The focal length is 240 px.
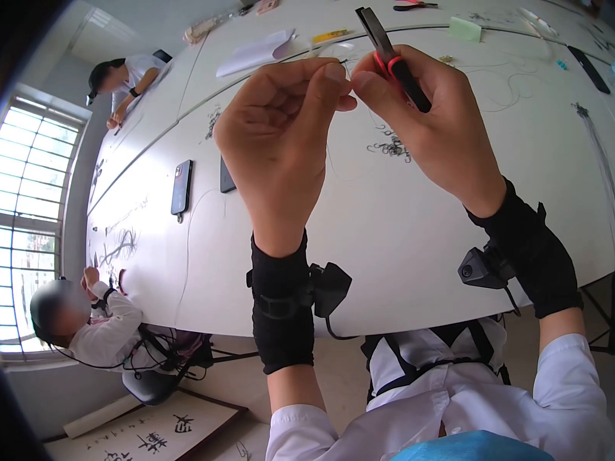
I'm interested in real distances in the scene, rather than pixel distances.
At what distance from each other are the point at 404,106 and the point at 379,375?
52.8 centimetres

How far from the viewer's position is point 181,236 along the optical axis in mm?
510

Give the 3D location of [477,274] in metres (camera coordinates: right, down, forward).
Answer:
(0.150, 0.038, 0.167)

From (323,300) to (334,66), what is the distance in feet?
0.688

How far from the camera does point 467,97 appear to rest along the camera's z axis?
0.106 metres

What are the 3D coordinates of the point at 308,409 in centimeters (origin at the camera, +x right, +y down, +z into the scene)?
(-0.6, 20.0, 21.0)

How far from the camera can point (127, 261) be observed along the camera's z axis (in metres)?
0.658

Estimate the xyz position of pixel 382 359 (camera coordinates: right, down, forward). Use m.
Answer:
(0.160, 0.287, 0.446)

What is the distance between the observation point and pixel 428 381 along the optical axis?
31.3 cm

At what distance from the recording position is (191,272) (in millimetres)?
484

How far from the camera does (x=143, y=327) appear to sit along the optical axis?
69.7 centimetres

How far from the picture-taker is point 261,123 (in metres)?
0.132

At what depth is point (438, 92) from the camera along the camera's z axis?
0.363 ft

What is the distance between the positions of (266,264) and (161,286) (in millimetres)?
510

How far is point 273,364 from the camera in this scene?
0.912 feet
